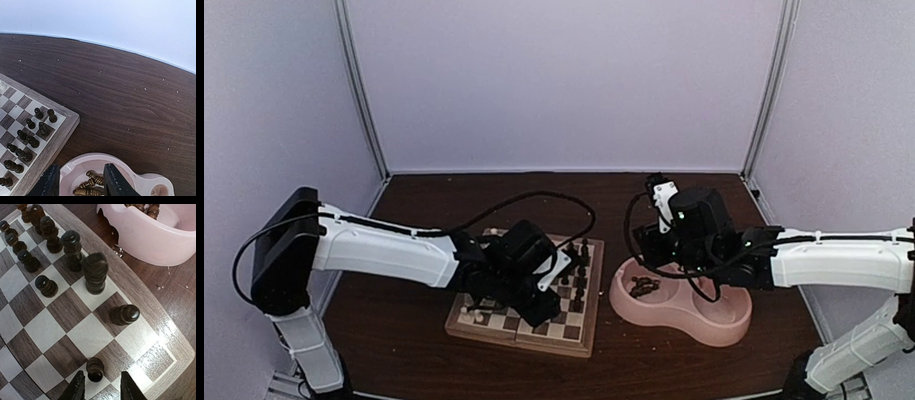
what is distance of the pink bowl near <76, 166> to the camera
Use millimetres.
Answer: It's 207 mm away.
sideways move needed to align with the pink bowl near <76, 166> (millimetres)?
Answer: Roughly 6 mm left for the pink bowl near <76, 166>.
